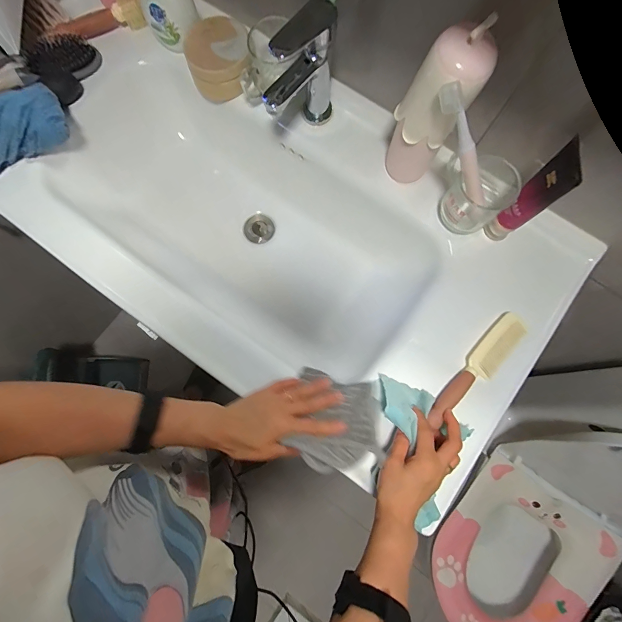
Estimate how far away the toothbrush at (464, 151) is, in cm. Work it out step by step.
Opposite edges: (447, 83), (477, 206)
Physical span parallel to the image plane ≈ 15.2 cm
Span in pixels = √((477 - 447)² + (206 - 83)²) = 127 px
Focal length ≈ 330 px
Distance from the camera = focal length · physical span / span in pixels = 330 · 15.2 / 127 = 39.5 cm
